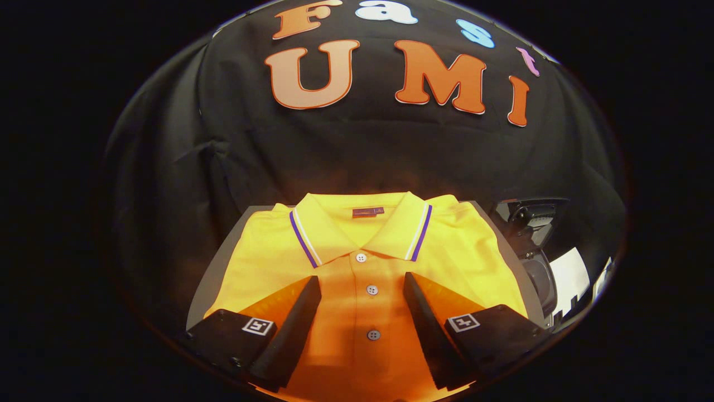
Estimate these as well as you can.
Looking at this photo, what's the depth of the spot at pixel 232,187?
Approx. 591 mm.
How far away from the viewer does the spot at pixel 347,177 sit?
Approx. 706 mm.
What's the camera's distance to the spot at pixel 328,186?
Approx. 730 mm.
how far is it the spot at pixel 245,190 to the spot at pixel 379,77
Approx. 700 mm.
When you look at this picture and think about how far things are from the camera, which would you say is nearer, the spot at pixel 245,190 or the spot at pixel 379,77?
The spot at pixel 379,77.
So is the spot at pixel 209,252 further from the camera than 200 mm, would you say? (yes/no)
Yes.
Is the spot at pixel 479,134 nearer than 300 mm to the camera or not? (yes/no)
No.
